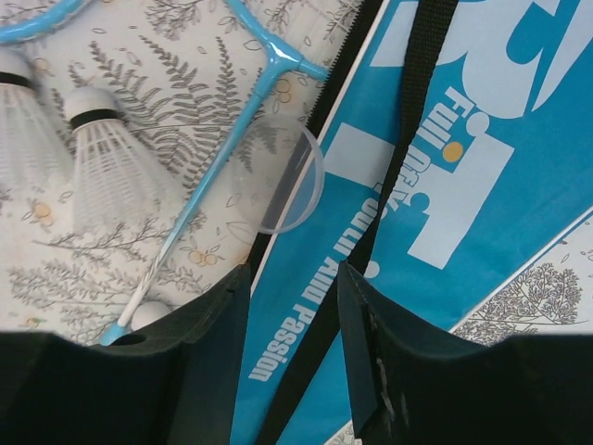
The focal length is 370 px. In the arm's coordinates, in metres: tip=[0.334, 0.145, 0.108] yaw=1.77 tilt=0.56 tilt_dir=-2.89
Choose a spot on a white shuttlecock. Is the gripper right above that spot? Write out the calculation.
White shuttlecock: pixel (35, 158)
Going straight down, the gripper lands at: (298, 225)
Gap right in the picture ≈ -0.165 m
Gap up in the picture ≈ 0.035 m
Picture right, in the arm's axes = (cos(yaw), sin(yaw)) = (cos(1.77), sin(1.77)) = (-0.198, 0.980)
Picture up, in the arm's axes = (-sin(yaw), cos(yaw)) = (-0.980, -0.198)
Move = gap right × picture right + gap up × picture up = -0.165 × (-0.198, 0.980) + 0.035 × (-0.980, -0.198) = (-0.002, -0.169) m
New position = tip + move = (0.334, 0.145) + (-0.002, -0.169) = (0.332, -0.024) m
Length of the move = √((-0.002)² + (-0.169)²) = 0.169 m
Lined up (within 0.02 m)? 0.169 ≥ 0.02, so no
